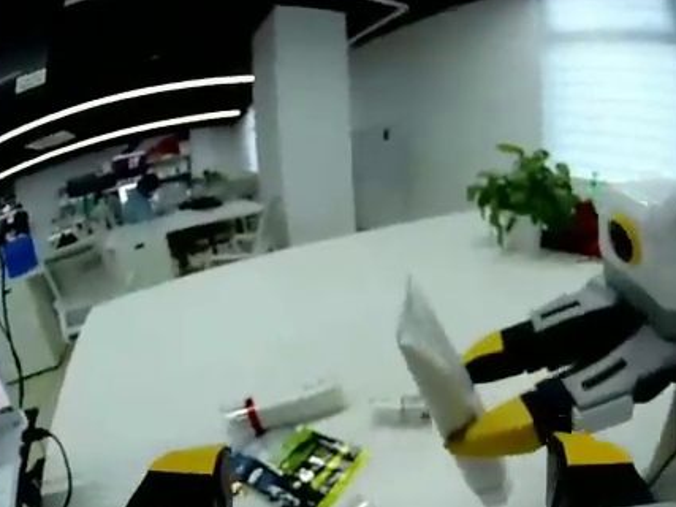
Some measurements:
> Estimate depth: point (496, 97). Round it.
2.39 metres or so.
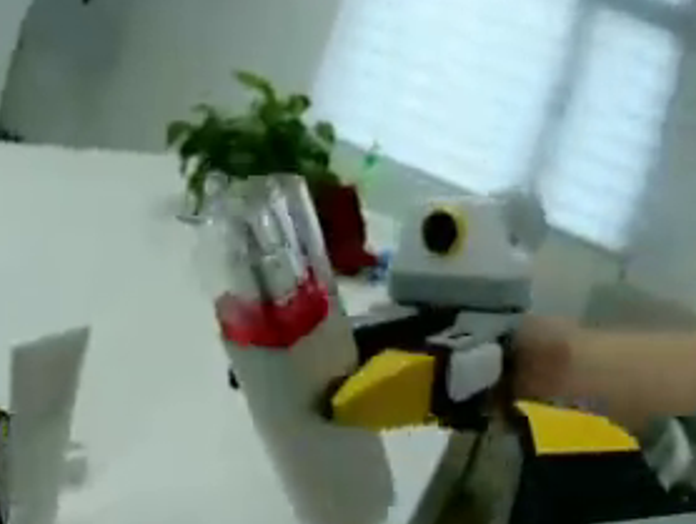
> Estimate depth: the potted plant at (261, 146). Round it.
1.05 metres or so.
